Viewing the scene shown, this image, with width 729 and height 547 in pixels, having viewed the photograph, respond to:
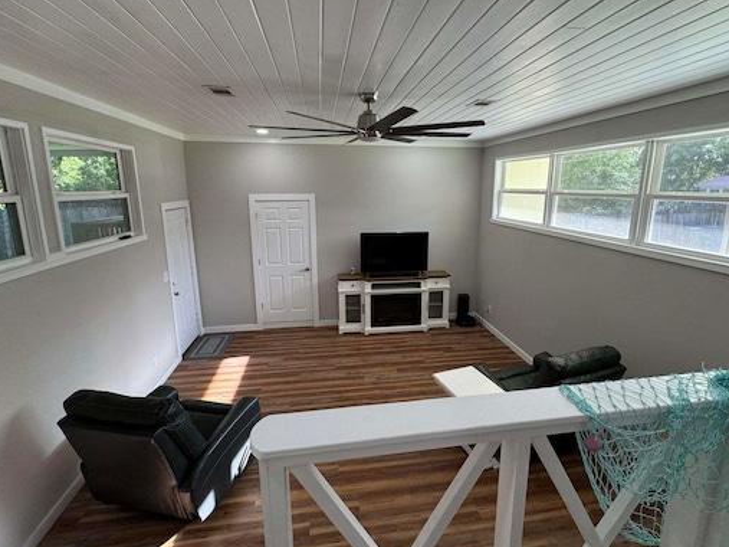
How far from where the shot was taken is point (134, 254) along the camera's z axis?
3.66 meters

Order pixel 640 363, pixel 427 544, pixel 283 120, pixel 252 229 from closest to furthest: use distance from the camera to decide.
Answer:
pixel 427 544, pixel 640 363, pixel 283 120, pixel 252 229

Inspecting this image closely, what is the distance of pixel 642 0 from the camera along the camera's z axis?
4.12 feet

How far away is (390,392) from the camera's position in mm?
3864

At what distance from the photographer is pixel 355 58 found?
1942mm

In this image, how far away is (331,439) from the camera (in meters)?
0.66

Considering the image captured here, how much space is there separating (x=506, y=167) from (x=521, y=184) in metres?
0.47

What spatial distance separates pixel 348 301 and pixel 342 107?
122 inches

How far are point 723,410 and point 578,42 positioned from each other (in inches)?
69.6

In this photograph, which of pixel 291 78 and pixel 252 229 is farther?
pixel 252 229

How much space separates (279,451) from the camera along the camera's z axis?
25.4 inches

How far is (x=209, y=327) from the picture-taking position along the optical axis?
18.2 ft

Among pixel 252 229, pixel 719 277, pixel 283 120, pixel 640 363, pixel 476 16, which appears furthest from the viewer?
pixel 252 229

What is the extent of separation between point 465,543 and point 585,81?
311 centimetres

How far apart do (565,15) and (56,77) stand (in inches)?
121

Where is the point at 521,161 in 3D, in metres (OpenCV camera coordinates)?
(2.19, -1.56, 4.67)

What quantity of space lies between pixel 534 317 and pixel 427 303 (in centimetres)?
164

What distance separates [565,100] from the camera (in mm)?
2788

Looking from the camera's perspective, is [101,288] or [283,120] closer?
[101,288]

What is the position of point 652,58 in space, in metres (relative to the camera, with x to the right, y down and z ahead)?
(1.62, -1.21, 1.82)

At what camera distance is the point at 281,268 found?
18.1 ft

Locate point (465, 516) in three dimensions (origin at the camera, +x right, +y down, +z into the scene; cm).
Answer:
(68, 160, 236)
